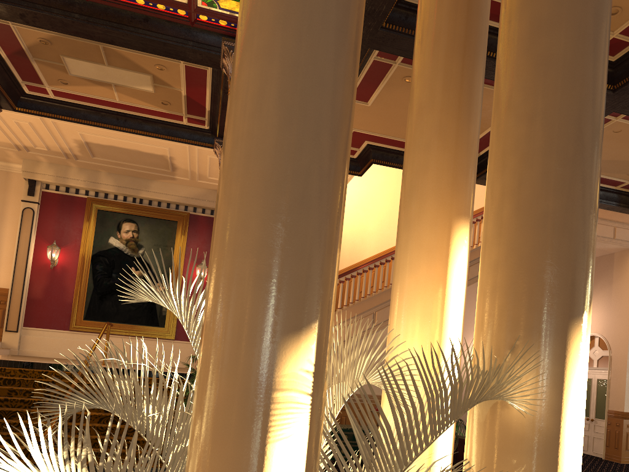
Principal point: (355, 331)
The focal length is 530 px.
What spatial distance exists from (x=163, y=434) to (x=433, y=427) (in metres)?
0.87

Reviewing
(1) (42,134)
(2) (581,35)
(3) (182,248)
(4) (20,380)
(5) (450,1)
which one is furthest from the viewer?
(3) (182,248)

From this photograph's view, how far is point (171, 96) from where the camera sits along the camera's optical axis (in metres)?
9.02

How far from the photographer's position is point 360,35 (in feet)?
4.95

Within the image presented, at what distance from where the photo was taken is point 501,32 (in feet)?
5.76

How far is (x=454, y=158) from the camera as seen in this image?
2387 mm

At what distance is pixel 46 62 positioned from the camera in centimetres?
826

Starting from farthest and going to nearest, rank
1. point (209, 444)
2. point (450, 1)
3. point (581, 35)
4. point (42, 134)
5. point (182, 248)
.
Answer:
point (182, 248)
point (42, 134)
point (450, 1)
point (581, 35)
point (209, 444)

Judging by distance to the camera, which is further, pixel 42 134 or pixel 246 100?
pixel 42 134

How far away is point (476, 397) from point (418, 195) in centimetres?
116

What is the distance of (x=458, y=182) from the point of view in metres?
2.39

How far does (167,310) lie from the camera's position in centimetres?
1420

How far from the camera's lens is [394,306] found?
244 cm

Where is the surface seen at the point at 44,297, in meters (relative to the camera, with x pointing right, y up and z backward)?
(-7.84, 0.85, -13.40)

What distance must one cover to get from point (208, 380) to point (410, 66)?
24.2 feet

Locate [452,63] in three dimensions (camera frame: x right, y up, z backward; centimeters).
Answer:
(42, 121, -241)

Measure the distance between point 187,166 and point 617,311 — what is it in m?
11.9

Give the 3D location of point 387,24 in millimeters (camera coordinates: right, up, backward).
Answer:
(319, 3618, -6298)

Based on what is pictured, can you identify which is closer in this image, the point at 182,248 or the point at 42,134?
the point at 42,134

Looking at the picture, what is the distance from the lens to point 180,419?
5.86ft

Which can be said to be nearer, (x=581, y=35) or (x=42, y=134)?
(x=581, y=35)

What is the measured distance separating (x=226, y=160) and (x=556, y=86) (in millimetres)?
990

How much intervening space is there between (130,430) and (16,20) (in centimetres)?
592
